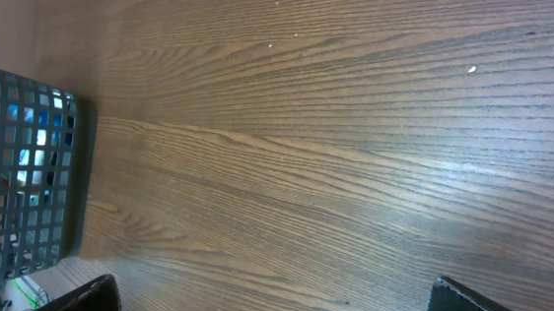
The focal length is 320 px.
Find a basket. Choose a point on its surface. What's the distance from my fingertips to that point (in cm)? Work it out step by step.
Where the fingertips would meet: at (271, 292), depth ≈ 9.5 cm
Basket: at (26, 121), depth ≈ 52.9 cm
Ahead = object depth - fingertip depth = 52.9 - 9.5 = 43.4 cm
Right of the fingertips ≈ -41.1 cm
Down from the fingertips ≈ -12.5 cm
Total distance = sqrt(ahead^2 + right^2 + down^2) = sqrt(43.4^2 + (-41.1)^2 + (-12.5)^2) = 61.1 cm
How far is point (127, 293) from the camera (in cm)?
56.4
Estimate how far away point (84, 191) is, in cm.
64.8
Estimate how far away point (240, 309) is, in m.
0.422
